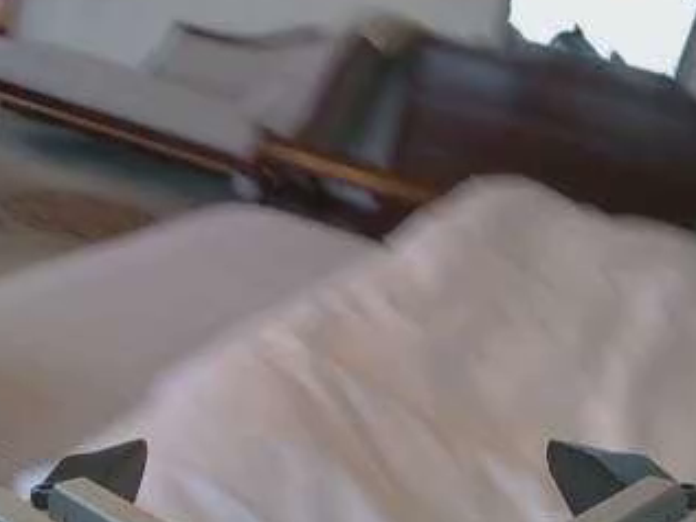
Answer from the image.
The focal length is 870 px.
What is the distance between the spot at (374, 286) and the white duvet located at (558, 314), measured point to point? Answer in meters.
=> 0.24 m.
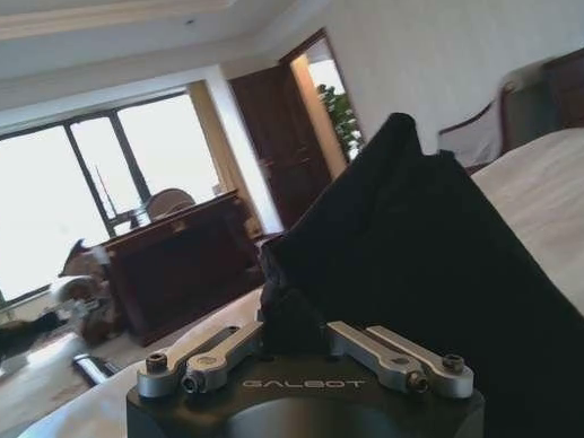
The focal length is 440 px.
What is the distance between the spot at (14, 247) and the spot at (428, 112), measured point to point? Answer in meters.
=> 3.86 m.
